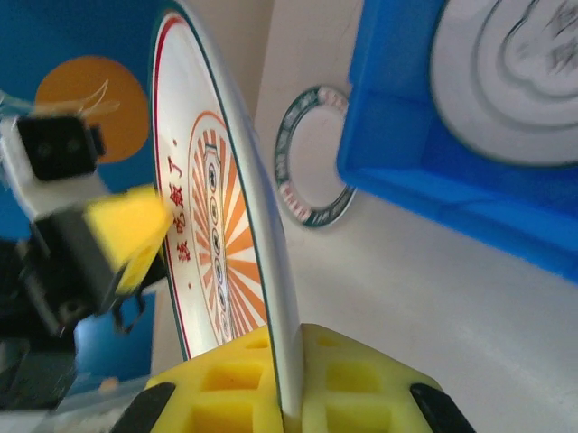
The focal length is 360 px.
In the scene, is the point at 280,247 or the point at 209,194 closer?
the point at 280,247

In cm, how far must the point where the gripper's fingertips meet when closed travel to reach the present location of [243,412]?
3.6

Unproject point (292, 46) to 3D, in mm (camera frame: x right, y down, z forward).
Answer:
(7, -247, 513)

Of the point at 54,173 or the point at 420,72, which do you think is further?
the point at 420,72

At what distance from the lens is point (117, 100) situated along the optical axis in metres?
0.55

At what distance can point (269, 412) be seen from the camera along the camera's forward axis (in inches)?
2.17

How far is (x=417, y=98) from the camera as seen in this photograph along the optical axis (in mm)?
303

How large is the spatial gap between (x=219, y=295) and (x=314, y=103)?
1.156 feet

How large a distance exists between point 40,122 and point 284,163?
349 mm

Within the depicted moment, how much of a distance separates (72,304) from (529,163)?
30.3 centimetres

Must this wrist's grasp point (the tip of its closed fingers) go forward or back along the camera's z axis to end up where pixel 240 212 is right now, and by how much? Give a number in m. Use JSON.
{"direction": "forward", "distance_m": 0.034}

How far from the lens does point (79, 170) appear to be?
9.14 inches

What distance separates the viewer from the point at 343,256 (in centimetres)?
43.9

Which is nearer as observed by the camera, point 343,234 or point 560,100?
point 560,100

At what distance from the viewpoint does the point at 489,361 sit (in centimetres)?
29.3

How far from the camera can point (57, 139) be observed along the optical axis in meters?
0.22

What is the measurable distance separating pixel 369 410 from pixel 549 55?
10.85 inches

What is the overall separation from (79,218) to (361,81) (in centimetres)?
21.6

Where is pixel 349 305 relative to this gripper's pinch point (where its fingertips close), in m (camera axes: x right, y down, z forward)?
(0.075, 0.075, 0.339)

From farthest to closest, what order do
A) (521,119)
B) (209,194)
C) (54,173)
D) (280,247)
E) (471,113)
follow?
1. (471,113)
2. (521,119)
3. (54,173)
4. (209,194)
5. (280,247)

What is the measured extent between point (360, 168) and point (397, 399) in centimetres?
25.3

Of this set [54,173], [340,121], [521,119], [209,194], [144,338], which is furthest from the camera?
[144,338]

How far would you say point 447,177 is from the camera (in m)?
0.31

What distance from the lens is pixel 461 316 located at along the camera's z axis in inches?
12.32

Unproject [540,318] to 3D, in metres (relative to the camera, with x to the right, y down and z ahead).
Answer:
(0.188, 0.076, 0.261)

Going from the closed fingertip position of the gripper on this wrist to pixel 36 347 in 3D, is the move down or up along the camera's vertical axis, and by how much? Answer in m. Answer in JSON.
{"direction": "down", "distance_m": 0.065}

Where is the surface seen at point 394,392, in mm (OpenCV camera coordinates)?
(18, 30, 60)
